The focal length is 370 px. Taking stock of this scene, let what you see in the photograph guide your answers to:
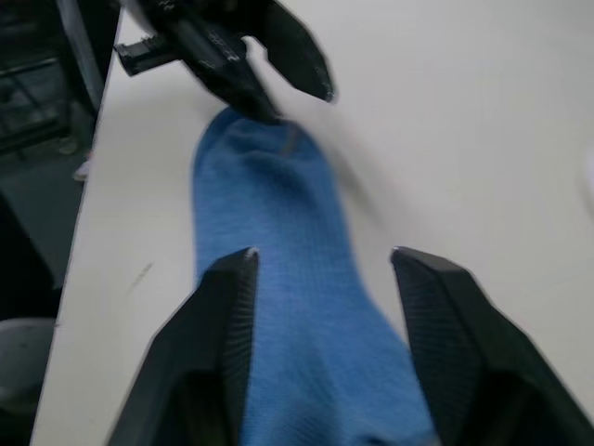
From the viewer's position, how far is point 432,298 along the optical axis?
0.074m

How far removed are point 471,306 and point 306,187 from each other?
0.466 ft

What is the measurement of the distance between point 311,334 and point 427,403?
0.072 meters

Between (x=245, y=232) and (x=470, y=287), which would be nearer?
(x=470, y=287)

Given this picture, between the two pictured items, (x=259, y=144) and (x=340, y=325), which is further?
(x=259, y=144)

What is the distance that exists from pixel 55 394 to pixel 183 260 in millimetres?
79

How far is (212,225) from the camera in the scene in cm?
19.7

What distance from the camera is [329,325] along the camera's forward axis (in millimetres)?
149

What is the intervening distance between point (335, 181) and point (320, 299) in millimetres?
78

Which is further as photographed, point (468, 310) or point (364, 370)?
point (364, 370)

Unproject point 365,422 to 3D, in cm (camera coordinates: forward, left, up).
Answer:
(12.5, -2.5, -6.9)

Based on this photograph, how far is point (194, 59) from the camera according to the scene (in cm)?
17.6

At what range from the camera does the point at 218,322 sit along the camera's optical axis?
64 millimetres

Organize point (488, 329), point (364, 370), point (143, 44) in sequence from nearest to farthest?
1. point (488, 329)
2. point (364, 370)
3. point (143, 44)

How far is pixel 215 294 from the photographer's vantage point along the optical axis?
7.1 cm

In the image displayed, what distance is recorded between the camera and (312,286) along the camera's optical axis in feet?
0.532

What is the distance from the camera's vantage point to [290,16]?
7.18 inches

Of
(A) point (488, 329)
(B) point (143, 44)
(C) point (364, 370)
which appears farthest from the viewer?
(B) point (143, 44)

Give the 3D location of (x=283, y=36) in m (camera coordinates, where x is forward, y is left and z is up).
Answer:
(0.184, 0.006, 0.095)

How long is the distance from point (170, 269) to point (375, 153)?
0.459 feet

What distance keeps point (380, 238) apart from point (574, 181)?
11.6 centimetres

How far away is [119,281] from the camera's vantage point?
0.190 m

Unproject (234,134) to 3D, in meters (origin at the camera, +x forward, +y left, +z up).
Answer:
(0.237, 0.039, 0.058)
